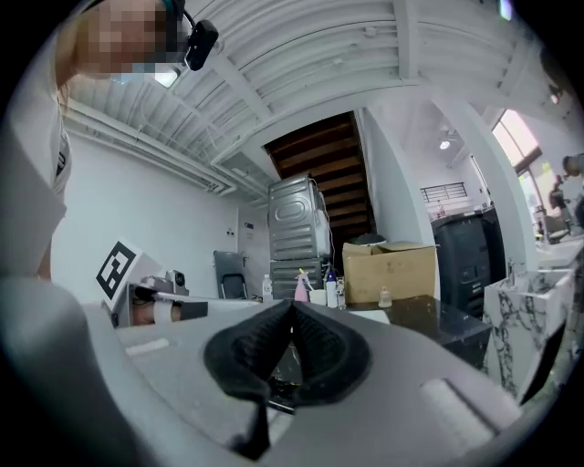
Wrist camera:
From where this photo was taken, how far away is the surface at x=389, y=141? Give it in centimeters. About 96.6 cm.
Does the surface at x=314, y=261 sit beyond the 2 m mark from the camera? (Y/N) N
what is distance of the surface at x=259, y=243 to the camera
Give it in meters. Maybe 3.364 m.
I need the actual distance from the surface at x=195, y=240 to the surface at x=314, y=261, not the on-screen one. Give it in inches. About 77.1 in, straight-line.
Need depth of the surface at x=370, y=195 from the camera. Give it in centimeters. It's roughly 254.3 cm from the lens.
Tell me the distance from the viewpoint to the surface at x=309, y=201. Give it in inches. About 49.0 in from the camera.
